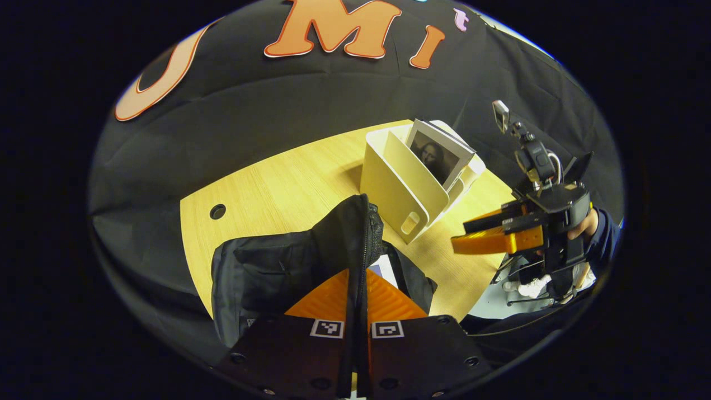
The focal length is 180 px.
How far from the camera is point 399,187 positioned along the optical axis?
13.59 inches

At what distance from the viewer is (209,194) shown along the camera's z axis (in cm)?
43.8

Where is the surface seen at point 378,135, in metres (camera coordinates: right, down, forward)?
(0.055, -0.177, 0.402)

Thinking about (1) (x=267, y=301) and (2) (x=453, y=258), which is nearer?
(1) (x=267, y=301)

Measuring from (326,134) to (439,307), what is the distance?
2.340 feet

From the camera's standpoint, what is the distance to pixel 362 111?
2.036ft

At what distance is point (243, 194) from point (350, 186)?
32.4cm

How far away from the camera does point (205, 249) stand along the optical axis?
1.069ft

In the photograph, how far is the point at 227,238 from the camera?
14.25 inches

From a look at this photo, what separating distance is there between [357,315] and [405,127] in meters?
0.486

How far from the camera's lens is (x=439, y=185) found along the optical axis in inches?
14.08

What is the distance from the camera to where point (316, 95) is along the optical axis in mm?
448

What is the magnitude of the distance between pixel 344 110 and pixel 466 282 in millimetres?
717

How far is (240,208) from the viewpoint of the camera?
1.397ft

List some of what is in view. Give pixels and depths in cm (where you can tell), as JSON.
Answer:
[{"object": "leaning book", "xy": [437, 155], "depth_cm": 37.0}, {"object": "schoolbag", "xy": [333, 239]}, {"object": "bookshelf", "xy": [400, 183], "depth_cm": 33.4}]

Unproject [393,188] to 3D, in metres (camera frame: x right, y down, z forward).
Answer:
(0.078, -0.028, 0.362)

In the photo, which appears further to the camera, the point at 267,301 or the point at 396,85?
the point at 396,85

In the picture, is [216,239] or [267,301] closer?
[267,301]
